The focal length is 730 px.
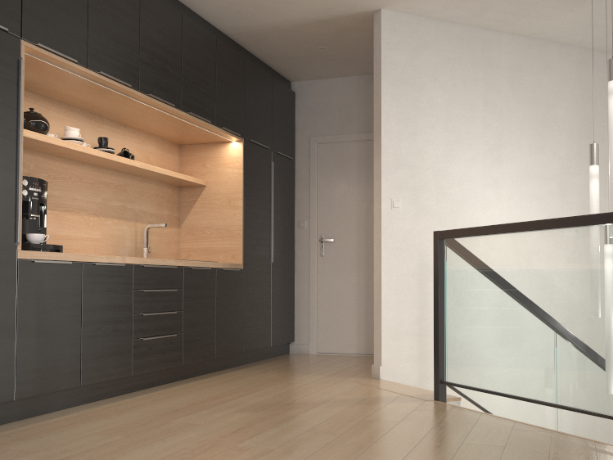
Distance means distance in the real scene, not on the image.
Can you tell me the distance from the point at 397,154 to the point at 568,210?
1.71m

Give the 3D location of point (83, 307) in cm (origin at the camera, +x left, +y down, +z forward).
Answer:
(124, 43, 405)

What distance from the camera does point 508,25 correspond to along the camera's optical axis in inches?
224

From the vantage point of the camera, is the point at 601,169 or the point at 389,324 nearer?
the point at 389,324

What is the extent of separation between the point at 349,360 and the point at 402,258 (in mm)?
1520

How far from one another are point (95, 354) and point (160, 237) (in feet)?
6.34

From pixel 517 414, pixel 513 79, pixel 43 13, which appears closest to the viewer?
pixel 43 13

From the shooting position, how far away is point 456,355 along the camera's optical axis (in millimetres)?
4117

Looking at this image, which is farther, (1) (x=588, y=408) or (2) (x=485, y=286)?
(2) (x=485, y=286)

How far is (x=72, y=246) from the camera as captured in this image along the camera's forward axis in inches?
193

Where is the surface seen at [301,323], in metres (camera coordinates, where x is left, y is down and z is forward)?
(0.05, 0.92, 7.10)

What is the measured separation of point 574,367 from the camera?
10.9ft

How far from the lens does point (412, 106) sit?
214 inches

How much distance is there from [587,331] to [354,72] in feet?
14.0

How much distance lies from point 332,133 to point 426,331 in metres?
2.53

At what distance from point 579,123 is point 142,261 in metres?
3.84

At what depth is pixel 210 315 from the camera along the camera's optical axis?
5.46 m

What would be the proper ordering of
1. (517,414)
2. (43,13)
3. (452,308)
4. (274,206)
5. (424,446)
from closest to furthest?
(424,446)
(43,13)
(452,308)
(517,414)
(274,206)

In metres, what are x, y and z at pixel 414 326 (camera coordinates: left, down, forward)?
(-0.80, 0.71, 5.32)

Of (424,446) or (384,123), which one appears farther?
(384,123)

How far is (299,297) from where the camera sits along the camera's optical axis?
7.13 metres

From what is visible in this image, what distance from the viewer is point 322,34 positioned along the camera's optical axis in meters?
5.93

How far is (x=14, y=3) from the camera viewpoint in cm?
362
